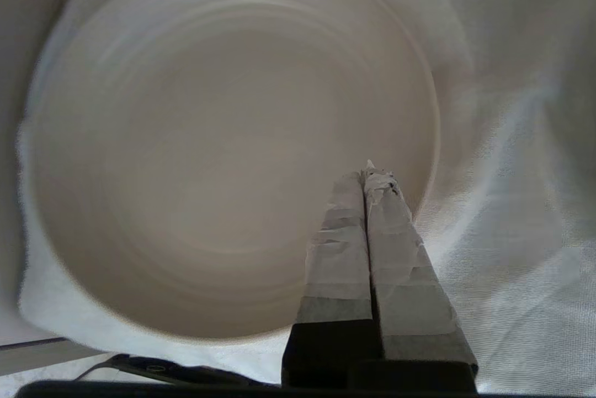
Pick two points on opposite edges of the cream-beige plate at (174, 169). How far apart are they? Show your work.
Real size: about 20.9 cm
Edges: (32, 169), (432, 169)
Size in the image = 432 - 32 = 400 px
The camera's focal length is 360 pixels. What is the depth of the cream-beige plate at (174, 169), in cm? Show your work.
Distance from the camera = focal length * real size / size in the image = 360 * 20.9 / 400 = 18.8 cm
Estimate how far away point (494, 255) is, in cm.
16.5
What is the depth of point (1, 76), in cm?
19.0
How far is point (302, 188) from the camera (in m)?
0.187
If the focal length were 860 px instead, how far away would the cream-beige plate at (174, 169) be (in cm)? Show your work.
Distance from the camera = focal length * real size / size in the image = 860 * 20.9 / 400 = 44.9 cm
